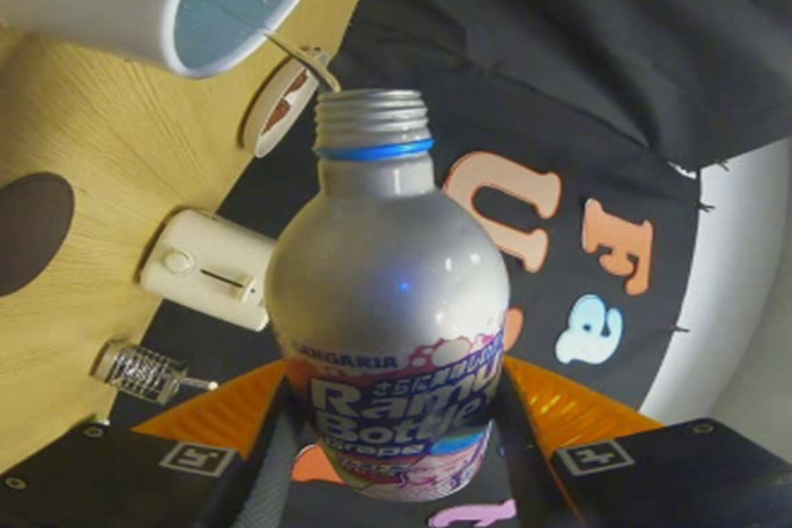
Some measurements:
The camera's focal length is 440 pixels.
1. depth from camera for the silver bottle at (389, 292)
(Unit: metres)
0.09
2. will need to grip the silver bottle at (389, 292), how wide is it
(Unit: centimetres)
6
